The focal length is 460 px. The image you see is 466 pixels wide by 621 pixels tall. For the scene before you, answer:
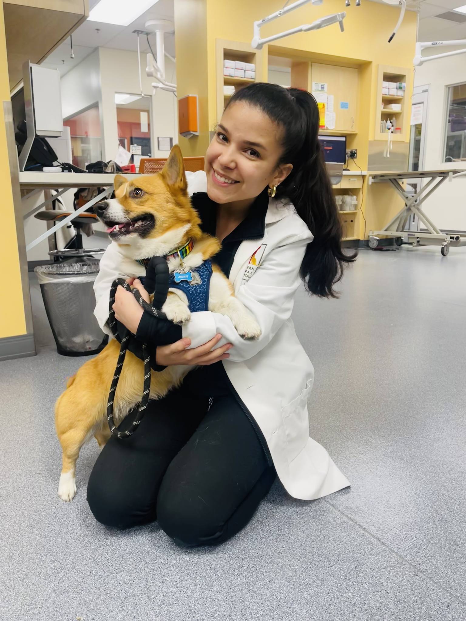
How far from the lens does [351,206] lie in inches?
263

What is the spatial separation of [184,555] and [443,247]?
581cm

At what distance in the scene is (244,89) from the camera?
1147 millimetres

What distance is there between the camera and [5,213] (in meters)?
2.25

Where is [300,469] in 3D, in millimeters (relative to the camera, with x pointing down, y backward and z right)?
(413, -1202, 174)

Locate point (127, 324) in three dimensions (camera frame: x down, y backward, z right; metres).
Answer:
(0.03, -1.09, -0.25)

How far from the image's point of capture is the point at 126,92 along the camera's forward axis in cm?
852

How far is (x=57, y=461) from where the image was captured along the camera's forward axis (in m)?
1.42

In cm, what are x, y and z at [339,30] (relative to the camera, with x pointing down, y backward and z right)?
(-365, -604, 138)

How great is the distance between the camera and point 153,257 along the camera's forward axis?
1131 mm

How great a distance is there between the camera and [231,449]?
1092 millimetres

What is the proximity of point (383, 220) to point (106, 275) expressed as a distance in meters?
6.49

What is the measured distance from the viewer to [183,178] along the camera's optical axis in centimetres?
119

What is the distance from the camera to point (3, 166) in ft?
7.25

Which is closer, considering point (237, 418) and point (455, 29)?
point (237, 418)

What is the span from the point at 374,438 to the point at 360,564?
611 mm

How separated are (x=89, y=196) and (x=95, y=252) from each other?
1240 millimetres

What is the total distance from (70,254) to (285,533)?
8.37ft

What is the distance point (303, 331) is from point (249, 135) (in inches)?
73.0

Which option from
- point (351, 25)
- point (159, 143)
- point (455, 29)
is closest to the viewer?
point (351, 25)

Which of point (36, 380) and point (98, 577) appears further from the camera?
point (36, 380)

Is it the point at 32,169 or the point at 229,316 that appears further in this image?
the point at 32,169

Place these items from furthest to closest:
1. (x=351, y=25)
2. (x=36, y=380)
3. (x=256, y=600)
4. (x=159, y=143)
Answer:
(x=159, y=143) > (x=351, y=25) > (x=36, y=380) > (x=256, y=600)
